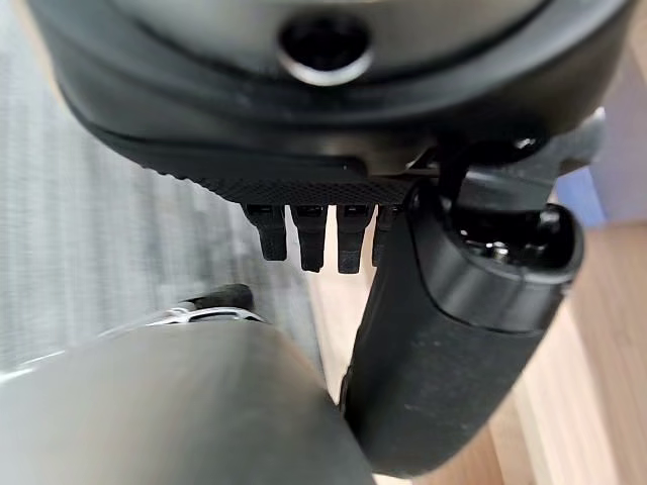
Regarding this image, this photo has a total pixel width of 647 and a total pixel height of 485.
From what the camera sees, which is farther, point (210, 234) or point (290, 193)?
point (210, 234)

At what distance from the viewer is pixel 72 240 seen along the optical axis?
0.53 metres

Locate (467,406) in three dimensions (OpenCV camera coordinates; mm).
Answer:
(28, 33, 67)

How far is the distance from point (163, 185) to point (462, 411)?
2.140 feet

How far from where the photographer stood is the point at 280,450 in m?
0.07

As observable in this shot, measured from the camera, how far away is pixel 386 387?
6.9 cm

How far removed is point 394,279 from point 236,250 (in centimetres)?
58.6

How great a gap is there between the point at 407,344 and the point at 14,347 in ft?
2.22

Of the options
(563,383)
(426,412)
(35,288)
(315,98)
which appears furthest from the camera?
(35,288)

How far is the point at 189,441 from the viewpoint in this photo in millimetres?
74

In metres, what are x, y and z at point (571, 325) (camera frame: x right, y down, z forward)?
(0.215, 0.066, 0.282)

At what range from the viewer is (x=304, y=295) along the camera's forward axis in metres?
0.64

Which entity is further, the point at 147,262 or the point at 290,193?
the point at 147,262

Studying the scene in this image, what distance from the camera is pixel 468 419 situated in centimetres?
6.9

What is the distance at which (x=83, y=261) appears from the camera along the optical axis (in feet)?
1.73

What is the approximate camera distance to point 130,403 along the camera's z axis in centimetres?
8.9

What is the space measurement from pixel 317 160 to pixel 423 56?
0.02 meters

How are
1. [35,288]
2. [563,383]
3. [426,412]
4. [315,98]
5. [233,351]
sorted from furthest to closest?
[35,288] → [563,383] → [233,351] → [426,412] → [315,98]

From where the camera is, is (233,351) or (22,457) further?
(233,351)

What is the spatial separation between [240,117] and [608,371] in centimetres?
38.8

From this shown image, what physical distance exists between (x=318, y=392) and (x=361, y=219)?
0.06 m

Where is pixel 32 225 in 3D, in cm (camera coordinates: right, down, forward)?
(-51.2, -4.8, 51.3)

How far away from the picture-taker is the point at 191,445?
0.07m
